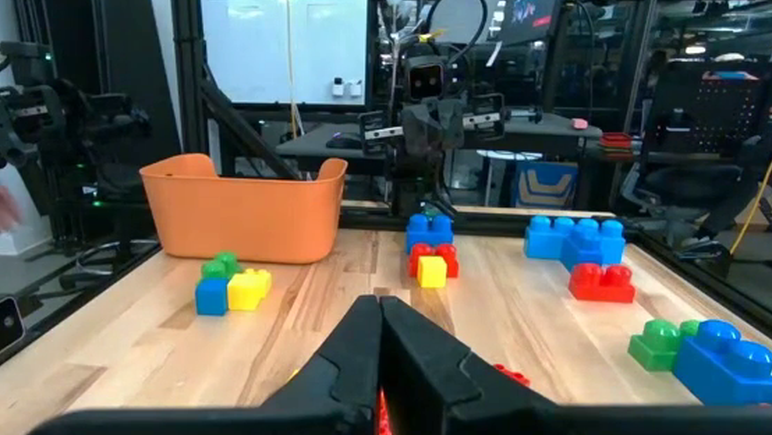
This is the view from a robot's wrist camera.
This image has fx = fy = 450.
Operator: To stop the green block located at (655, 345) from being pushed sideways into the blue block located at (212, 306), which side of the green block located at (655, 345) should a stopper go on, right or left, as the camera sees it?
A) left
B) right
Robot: A
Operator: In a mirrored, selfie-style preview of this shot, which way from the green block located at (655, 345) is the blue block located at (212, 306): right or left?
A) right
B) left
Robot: A
